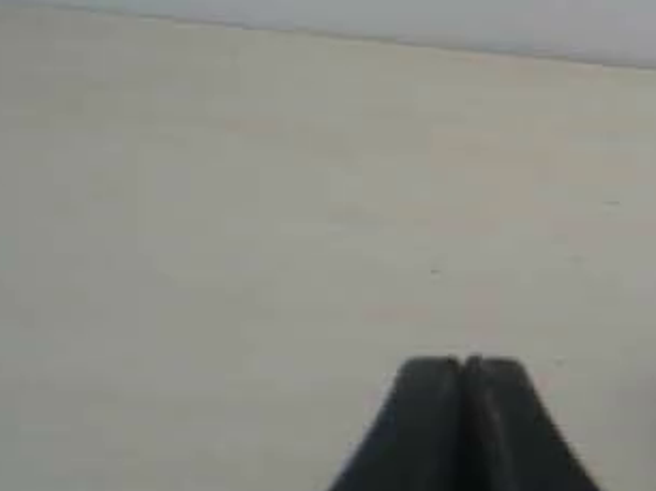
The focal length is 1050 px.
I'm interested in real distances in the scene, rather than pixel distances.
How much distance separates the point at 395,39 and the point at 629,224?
23.4cm

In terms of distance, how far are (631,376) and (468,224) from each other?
121 millimetres

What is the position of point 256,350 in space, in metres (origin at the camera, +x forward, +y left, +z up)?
(0.433, 0.028, -0.041)

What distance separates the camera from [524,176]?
0.550 metres

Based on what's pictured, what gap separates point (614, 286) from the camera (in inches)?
18.60

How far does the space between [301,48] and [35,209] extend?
22.6 centimetres

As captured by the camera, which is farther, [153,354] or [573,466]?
[153,354]

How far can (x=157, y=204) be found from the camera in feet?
1.690

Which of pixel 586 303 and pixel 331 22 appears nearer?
pixel 586 303

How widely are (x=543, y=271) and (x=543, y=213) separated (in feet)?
0.165

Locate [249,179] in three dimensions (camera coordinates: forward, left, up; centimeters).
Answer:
(53.8, 3.9, 3.4)

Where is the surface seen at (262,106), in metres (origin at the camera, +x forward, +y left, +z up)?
(0.603, 0.037, 0.079)

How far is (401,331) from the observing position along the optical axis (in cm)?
44.3

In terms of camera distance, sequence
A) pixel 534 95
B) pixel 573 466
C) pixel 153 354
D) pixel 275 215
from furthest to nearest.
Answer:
pixel 534 95, pixel 275 215, pixel 153 354, pixel 573 466

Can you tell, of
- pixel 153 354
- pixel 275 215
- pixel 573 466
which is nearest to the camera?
pixel 573 466

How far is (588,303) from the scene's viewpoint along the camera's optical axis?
46.2 centimetres

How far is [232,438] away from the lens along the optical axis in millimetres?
394

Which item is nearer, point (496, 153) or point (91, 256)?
point (91, 256)

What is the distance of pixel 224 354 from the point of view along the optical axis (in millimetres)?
430

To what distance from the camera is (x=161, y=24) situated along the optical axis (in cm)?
68.9

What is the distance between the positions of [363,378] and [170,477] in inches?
3.24

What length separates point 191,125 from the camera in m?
0.581

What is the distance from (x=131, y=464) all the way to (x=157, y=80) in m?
0.294
